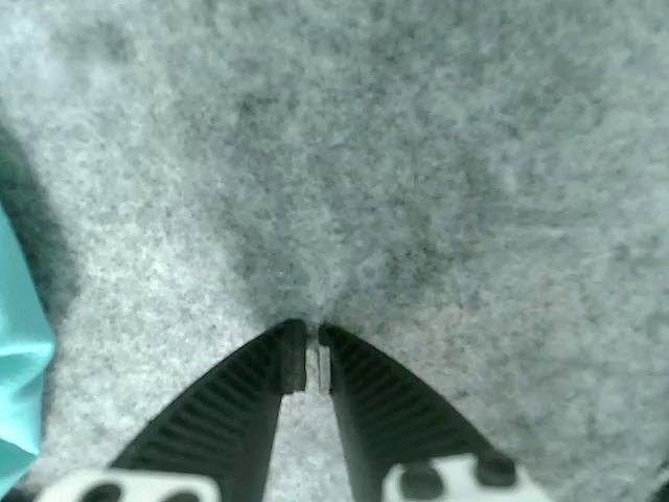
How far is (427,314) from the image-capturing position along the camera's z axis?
0.14m

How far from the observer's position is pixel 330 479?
16.4 centimetres

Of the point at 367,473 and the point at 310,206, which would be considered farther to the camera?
the point at 310,206

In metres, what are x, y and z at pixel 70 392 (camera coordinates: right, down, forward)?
(-0.081, 0.046, 0.153)

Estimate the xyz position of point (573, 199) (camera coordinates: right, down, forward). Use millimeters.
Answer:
(70, -14, 133)

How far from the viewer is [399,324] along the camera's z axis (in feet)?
0.48

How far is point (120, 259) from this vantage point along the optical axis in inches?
5.48

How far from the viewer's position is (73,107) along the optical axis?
12.5 cm

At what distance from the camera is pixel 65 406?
0.507ft

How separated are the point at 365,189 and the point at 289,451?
9.2 centimetres

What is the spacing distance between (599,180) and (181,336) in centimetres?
12.9

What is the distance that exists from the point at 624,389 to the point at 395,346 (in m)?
0.07

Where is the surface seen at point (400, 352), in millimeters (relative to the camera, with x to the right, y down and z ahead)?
(24, 33, 150)

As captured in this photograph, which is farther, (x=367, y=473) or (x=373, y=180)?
(x=373, y=180)

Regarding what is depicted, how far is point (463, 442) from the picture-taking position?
8.6cm

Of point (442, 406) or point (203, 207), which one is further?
point (203, 207)

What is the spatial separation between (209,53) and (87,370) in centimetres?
10.3

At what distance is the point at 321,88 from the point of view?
0.12 metres

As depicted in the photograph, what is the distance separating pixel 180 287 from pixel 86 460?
2.87 inches

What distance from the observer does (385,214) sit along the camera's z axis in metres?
0.14

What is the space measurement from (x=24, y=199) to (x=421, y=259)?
113mm
